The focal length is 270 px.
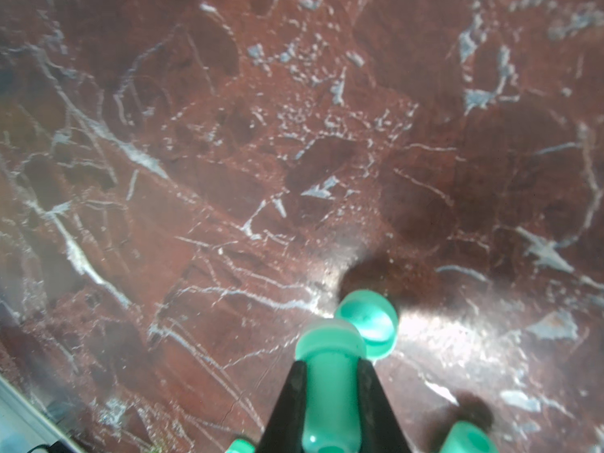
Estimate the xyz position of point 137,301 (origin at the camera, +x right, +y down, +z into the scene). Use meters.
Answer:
(-0.109, 0.046, 0.198)

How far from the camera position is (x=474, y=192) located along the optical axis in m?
0.085

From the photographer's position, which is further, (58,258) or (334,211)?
(58,258)

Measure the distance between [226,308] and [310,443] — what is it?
10.5cm

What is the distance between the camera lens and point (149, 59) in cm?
13.4

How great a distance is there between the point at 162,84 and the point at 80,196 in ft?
0.350

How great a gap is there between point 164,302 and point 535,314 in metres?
0.193

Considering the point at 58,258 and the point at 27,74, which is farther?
the point at 58,258

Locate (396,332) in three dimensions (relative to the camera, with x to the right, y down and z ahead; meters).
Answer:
(0.038, 0.040, 0.107)

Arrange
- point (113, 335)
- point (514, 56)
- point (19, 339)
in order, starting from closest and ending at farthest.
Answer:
point (514, 56) → point (113, 335) → point (19, 339)

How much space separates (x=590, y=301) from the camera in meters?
0.078

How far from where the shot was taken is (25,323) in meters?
0.304

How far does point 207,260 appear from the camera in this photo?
155mm

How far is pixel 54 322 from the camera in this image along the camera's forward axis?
271 millimetres

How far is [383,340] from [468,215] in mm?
55

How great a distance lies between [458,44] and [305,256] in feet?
0.300

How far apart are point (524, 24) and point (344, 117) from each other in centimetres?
5.7

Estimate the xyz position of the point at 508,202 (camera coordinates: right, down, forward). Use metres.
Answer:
(0.067, -0.007, 0.081)

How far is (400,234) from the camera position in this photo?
100mm

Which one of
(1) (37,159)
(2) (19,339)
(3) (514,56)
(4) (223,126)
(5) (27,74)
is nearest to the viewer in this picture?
(3) (514,56)

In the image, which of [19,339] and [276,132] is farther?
[19,339]

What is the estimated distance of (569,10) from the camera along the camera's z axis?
63 millimetres

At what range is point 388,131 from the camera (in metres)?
0.092
